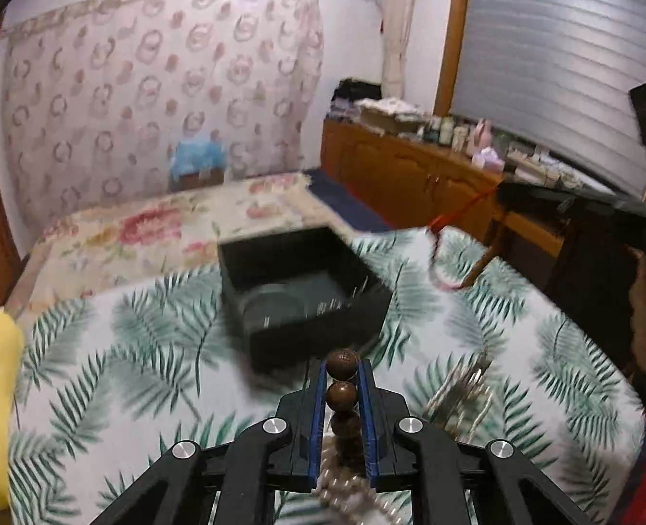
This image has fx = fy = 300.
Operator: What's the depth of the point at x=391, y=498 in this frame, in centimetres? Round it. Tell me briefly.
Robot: Depth: 15 cm.
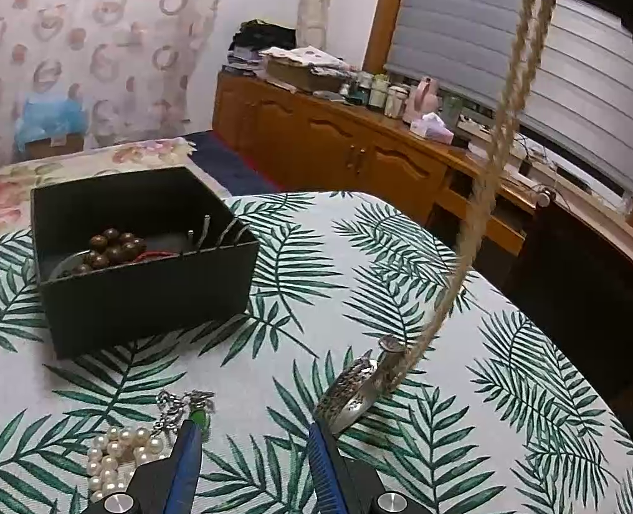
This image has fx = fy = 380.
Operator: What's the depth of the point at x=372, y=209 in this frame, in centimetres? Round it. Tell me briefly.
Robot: Depth: 47 cm.
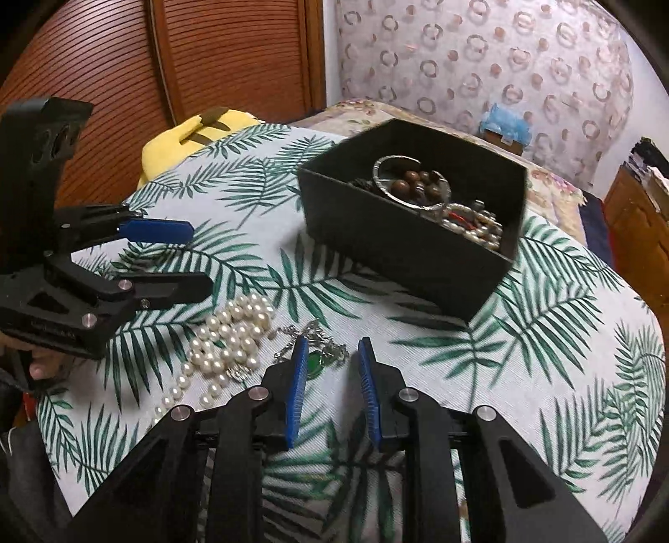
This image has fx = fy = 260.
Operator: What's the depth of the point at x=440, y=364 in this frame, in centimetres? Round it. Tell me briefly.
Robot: Depth: 12 cm.
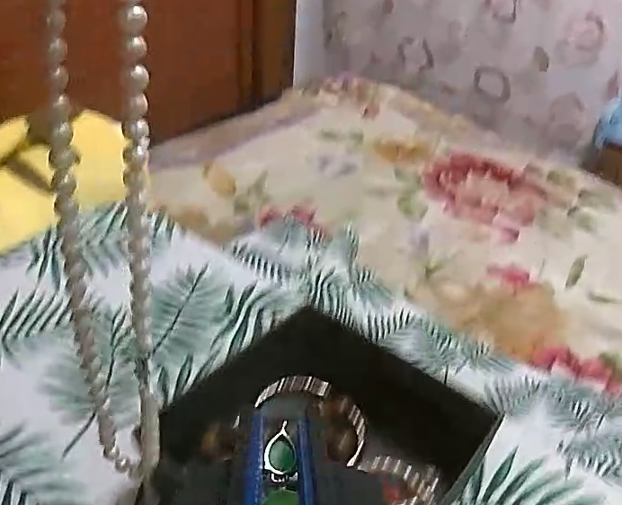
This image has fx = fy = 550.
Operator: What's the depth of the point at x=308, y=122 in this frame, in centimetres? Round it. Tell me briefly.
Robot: Depth: 125 cm.
